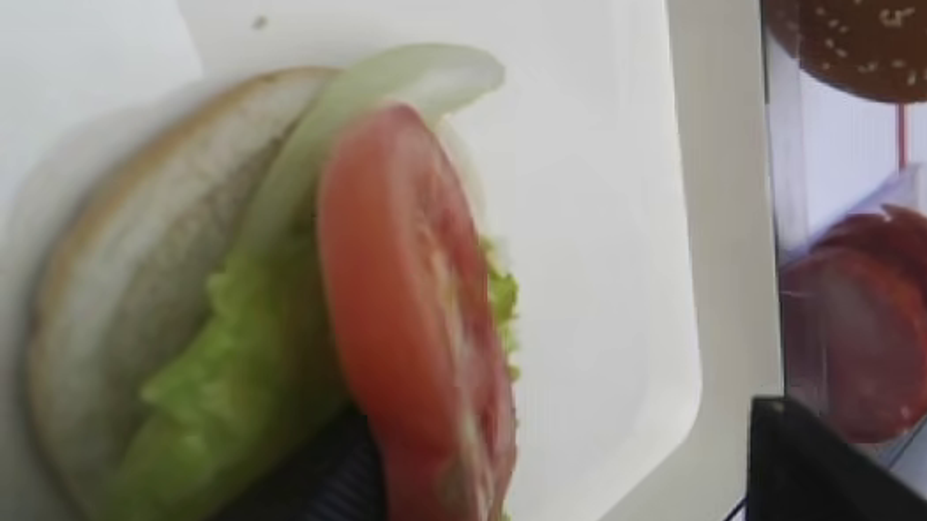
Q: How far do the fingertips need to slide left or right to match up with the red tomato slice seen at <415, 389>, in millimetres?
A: 20 millimetres to the left
